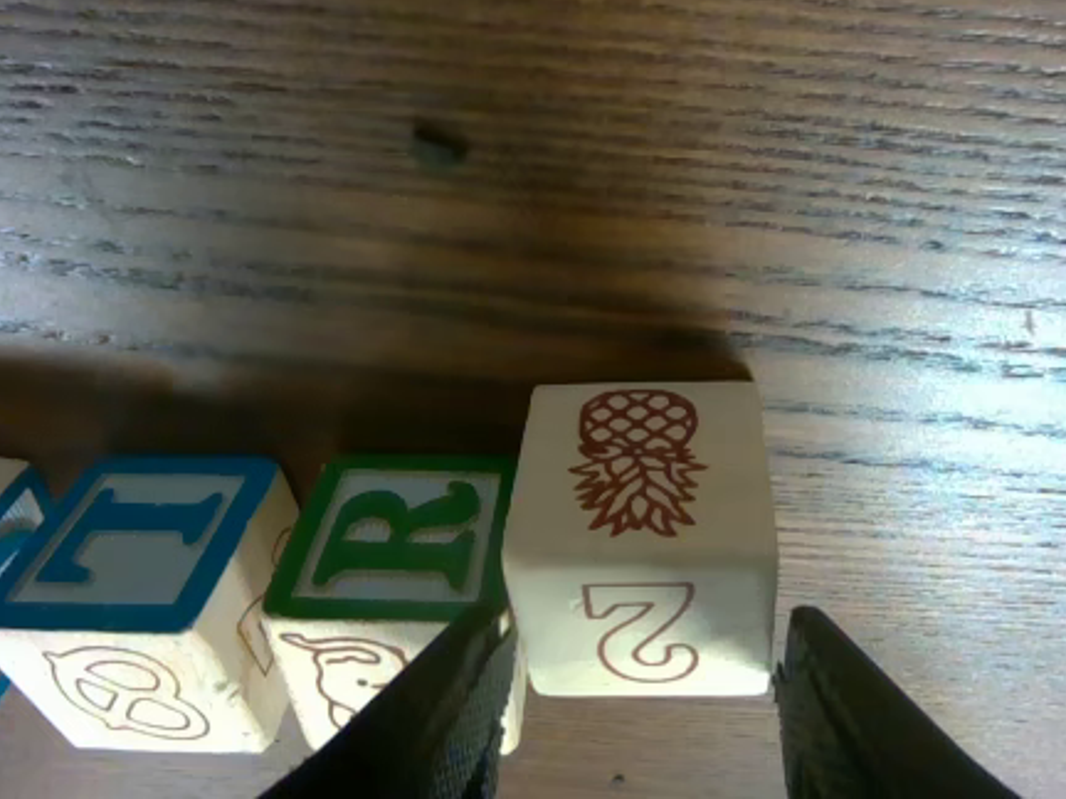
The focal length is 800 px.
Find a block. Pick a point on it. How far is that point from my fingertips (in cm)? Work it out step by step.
Where the fingertips would meet: pixel (637, 647), depth: about 9.5 cm
Block: pixel (117, 625), depth: about 9.7 cm
Forward = object depth - fingertip depth = 9.7 - 9.5 = 0.2 cm
Right of the fingertips: about -6.3 cm
Down from the fingertips: about -0.2 cm
Straight-line distance = sqrt(forward^2 + right^2 + down^2) = sqrt(0.2^2 + (-6.3)^2 + (-0.2)^2) = 6.3 cm
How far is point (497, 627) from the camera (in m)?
0.090
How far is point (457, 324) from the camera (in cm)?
10.5
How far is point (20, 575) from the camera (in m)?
0.103
